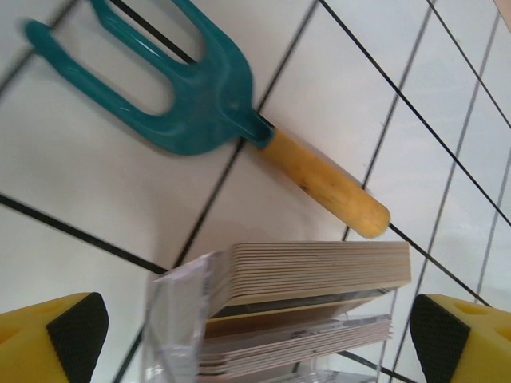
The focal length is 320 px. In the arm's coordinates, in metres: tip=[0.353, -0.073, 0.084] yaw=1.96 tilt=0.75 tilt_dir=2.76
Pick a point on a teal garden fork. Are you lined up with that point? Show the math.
Teal garden fork: pixel (192, 104)
Going straight down, the gripper lands at: (255, 306)
Error right in the image ≈ 0.004 m
Error up in the image ≈ 0.081 m
Image right, in the arm's axes = (cos(yaw), sin(yaw)) = (cos(1.96), sin(1.96)) = (-0.379, 0.925)
Image up, in the arm's axes = (-sin(yaw), cos(yaw)) = (-0.925, -0.379)
Move = error right × image right + error up × image up = 0.004 × (-0.379, 0.925) + 0.081 × (-0.925, -0.379) = (-0.076, -0.027) m
Target = tip + move = (0.353, -0.073) + (-0.076, -0.027) = (0.277, -0.100) m
Length of the move = √((-0.076)² + (-0.027)²) = 0.081 m
Lined up (within 0.02 m)? 0.081 ≥ 0.02, so no
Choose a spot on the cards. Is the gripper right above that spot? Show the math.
Cards: pixel (319, 267)
Going straight down, the gripper lands at: (255, 306)
Error right in the image ≈ 0.023 m
Error up in the image ≈ 0.010 m
Image right, in the arm's axes = (cos(yaw), sin(yaw)) = (cos(1.96), sin(1.96)) = (-0.379, 0.925)
Image up, in the arm's axes = (-sin(yaw), cos(yaw)) = (-0.925, -0.379)
Move = error right × image right + error up × image up = 0.023 × (-0.379, 0.925) + 0.010 × (-0.925, -0.379) = (-0.018, 0.017) m
Target = tip + move = (0.353, -0.073) + (-0.018, 0.017) = (0.335, -0.056) m
Length of the move = √((-0.018)² + 0.017²) = 0.025 m
Lined up (within 0.02 m)? 0.025 ≥ 0.02, so no
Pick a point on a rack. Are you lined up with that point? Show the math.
Rack: pixel (172, 320)
Going straight down, the gripper lands at: (255, 306)
Error right in the image ≈ -0.011 m
Error up in the image ≈ -0.015 m
Image right, in the arm's axes = (cos(yaw), sin(yaw)) = (cos(1.96), sin(1.96)) = (-0.379, 0.925)
Image up, in the arm's axes = (-sin(yaw), cos(yaw)) = (-0.925, -0.379)
Move = error right × image right + error up × image up = -0.011 × (-0.379, 0.925) + (-0.015) × (-0.925, -0.379) = (0.018, -0.004) m
Target = tip + move = (0.353, -0.073) + (0.018, -0.004) = (0.371, -0.077) m
Length of the move = √(0.018² + (-0.004)²) = 0.018 m
Lined up (within 0.02 m)? 0.018 < 0.02, so yes
